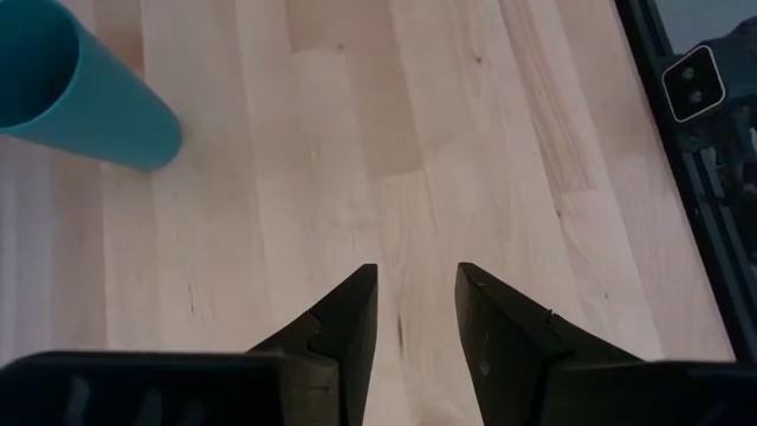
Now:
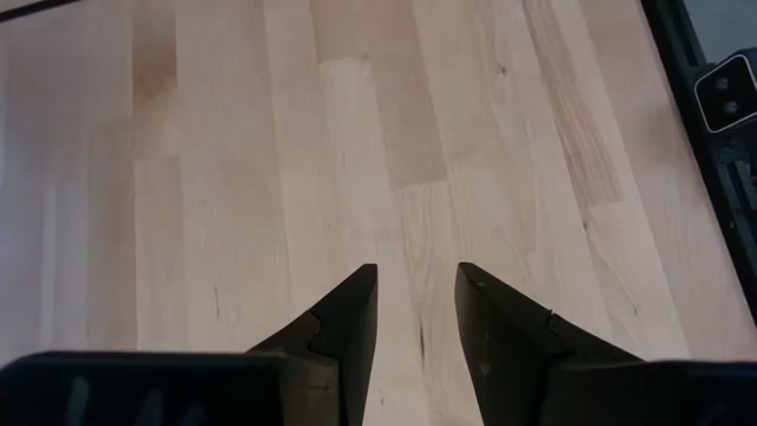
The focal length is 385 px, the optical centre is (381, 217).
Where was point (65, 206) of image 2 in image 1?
[27, 203]
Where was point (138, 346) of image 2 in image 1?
[111, 346]
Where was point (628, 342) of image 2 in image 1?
[601, 327]
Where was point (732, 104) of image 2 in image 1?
[697, 94]
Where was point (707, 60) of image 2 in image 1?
[674, 51]
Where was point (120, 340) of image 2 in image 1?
[90, 340]
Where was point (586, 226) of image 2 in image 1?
[559, 214]
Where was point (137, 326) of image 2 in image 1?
[109, 325]
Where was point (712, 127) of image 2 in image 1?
[679, 116]
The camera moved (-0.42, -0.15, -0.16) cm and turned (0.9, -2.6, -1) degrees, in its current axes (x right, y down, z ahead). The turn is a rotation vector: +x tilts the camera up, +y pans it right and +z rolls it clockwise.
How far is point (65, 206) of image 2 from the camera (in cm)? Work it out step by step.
Same point in image 1: (27, 203)
Lens distortion: small
Corrected for the turn = (27, 203) rotated by (-0.9, 2.6, 1) degrees = (58, 204)
Shift in x = 58 - 65 = -7 px, too small to triangulate
Estimated depth ≈ 35.6 cm
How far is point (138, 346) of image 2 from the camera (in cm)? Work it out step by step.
Same point in image 1: (111, 346)
Lens distortion: small
Corrected for the turn = (111, 346) rotated by (-0.9, 2.6, 1) degrees = (133, 344)
Shift in x = 133 - 138 = -5 px, too small to triangulate
Estimated depth ≈ 31.9 cm
